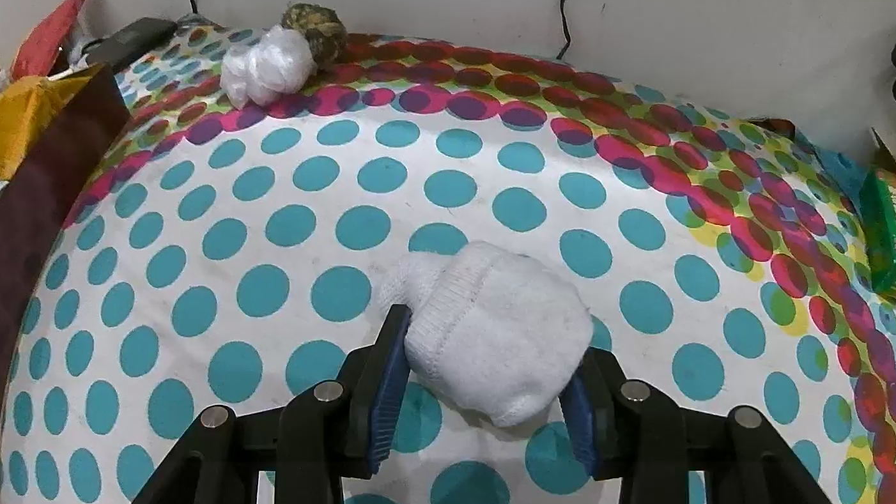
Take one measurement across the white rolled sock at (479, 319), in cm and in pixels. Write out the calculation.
Physical size ≈ 4.5 cm
Edges: (436, 392), (519, 254)
Size in the image = √((519 - 436)² + (392 - 254)²) = 161 px
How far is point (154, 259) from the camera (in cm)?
14.2
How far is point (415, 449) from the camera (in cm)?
10.7
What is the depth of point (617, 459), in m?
0.064
